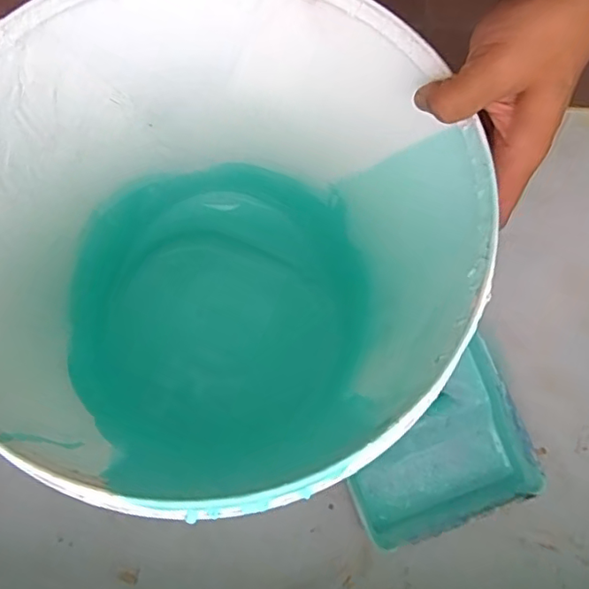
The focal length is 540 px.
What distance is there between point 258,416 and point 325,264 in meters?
0.165

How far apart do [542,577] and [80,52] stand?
91.6 cm

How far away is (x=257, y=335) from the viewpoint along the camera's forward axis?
0.556m

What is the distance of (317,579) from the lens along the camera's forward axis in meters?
0.846

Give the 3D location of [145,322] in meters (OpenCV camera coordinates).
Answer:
(-0.154, 0.024, 0.532)

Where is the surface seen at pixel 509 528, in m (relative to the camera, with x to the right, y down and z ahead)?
(0.307, 0.336, 0.869)

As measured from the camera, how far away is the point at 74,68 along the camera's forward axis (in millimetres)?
334

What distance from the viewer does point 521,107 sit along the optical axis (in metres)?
0.276

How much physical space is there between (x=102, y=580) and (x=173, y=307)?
0.515m

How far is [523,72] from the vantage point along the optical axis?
10.34 inches

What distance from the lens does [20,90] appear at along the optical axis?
31.2 cm

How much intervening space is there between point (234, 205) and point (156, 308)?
0.132m

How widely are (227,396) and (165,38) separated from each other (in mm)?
338

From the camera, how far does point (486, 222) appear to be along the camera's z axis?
274 millimetres

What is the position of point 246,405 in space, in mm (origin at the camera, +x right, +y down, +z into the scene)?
(-53, 105, 542)

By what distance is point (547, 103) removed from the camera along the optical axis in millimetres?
272

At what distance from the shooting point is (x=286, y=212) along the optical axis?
1.813 ft
